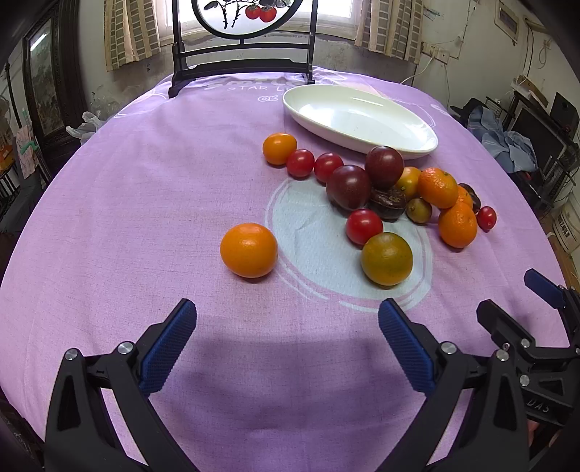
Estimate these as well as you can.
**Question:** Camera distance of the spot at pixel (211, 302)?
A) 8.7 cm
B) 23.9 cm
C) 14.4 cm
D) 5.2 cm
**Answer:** C) 14.4 cm

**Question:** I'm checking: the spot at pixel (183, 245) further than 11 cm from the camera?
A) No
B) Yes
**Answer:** B) Yes

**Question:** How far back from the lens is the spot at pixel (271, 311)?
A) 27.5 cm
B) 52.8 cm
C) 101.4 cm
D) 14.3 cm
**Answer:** D) 14.3 cm

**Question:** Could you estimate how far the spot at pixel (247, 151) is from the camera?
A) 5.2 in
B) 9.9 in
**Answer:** B) 9.9 in

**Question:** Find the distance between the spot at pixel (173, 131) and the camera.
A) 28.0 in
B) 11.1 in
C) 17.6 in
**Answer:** B) 11.1 in

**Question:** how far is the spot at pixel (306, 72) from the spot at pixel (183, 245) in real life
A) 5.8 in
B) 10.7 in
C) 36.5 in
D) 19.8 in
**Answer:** D) 19.8 in

